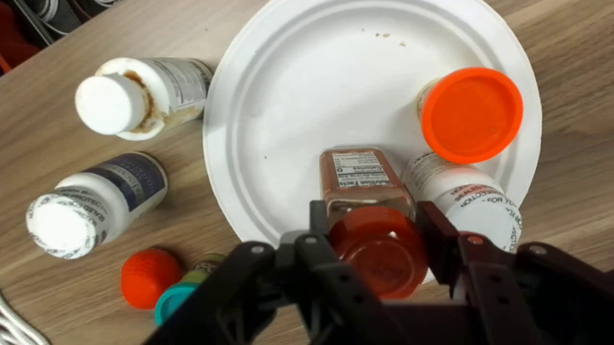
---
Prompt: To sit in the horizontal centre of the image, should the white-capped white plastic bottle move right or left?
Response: right

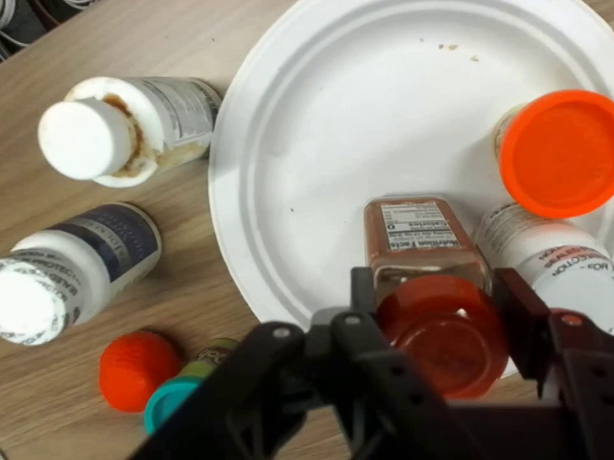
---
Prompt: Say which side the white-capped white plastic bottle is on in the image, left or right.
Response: left

